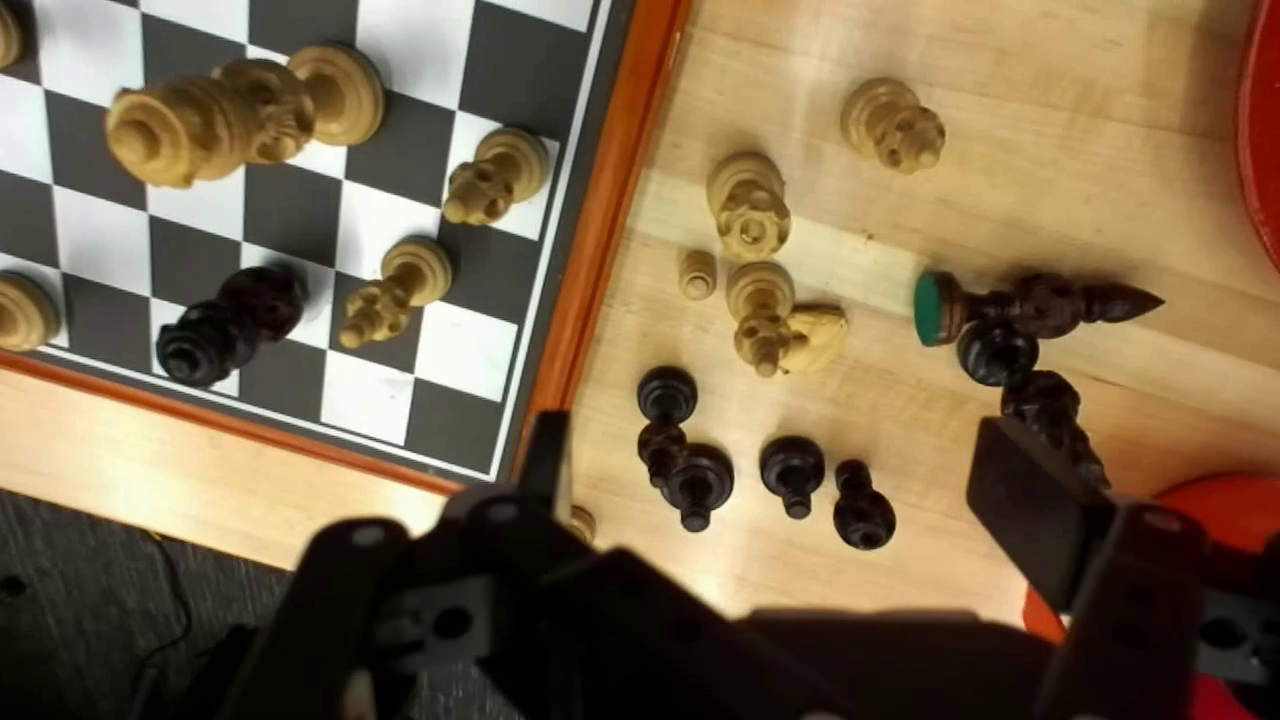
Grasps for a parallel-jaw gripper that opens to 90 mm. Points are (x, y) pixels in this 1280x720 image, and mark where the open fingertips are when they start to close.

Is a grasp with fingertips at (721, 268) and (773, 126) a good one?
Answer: Yes

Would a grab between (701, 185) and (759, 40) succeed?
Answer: No

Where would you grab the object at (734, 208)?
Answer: [[688, 203], [813, 198]]

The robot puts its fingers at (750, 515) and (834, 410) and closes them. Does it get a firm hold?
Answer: Yes

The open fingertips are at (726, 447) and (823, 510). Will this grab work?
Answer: No

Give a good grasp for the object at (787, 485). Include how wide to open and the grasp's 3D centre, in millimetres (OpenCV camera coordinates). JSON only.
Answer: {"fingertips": [[767, 527], [821, 403]], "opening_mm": 75, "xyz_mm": [71, 51, 343]}

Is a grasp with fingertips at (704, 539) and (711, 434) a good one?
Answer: No

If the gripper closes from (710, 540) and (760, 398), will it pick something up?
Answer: No

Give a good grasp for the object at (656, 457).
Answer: [[630, 477], [724, 449]]

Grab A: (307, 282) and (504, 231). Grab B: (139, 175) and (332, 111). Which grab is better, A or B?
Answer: B

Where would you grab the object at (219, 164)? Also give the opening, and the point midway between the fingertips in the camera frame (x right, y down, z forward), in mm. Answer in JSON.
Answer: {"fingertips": [[110, 84], [322, 157]], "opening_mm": 60, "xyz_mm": [-118, -66, 204]}

